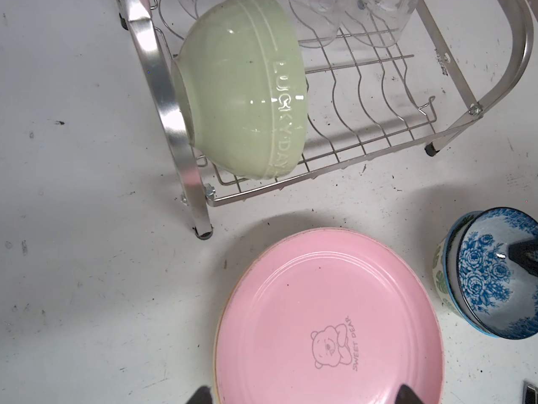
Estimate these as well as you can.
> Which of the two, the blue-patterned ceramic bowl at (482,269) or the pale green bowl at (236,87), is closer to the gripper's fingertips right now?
the pale green bowl
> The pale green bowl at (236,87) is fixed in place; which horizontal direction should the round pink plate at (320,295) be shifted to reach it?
left
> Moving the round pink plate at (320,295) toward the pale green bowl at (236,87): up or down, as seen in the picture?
up
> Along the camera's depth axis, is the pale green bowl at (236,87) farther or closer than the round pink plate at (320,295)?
closer
